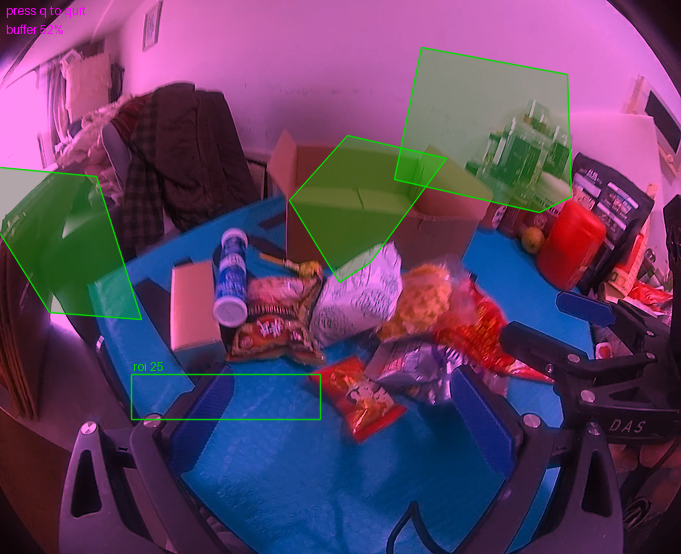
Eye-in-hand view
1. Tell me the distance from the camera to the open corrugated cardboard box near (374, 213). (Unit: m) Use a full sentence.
The distance between the lens and the open corrugated cardboard box near (374, 213) is 0.256 m.
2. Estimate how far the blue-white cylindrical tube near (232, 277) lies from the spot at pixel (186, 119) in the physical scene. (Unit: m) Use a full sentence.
The estimated distance from the blue-white cylindrical tube near (232, 277) to the spot at pixel (186, 119) is 0.712 m.
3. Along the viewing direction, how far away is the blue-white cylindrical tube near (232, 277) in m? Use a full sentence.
Looking through the camera, the blue-white cylindrical tube near (232, 277) is about 0.215 m away.
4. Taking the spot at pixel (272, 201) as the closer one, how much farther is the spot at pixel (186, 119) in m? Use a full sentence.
The spot at pixel (186, 119) is farther from the camera than the spot at pixel (272, 201) by 0.149 m.
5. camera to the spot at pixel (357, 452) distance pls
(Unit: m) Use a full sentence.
In this image, the depth of the spot at pixel (357, 452) is roughly 0.170 m.
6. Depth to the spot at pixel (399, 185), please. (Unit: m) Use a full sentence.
The distance between the camera and the spot at pixel (399, 185) comes out to 0.480 m.
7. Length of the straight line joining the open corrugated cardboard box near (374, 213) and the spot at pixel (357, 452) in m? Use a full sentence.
From the open corrugated cardboard box near (374, 213) to the spot at pixel (357, 452) it is 0.219 m.
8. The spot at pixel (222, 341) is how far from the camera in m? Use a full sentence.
The estimated depth of the spot at pixel (222, 341) from the camera is 0.202 m.
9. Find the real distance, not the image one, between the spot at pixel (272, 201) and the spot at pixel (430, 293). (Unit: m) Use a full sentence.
Taking depth into account, the spot at pixel (272, 201) and the spot at pixel (430, 293) are 0.315 m apart.
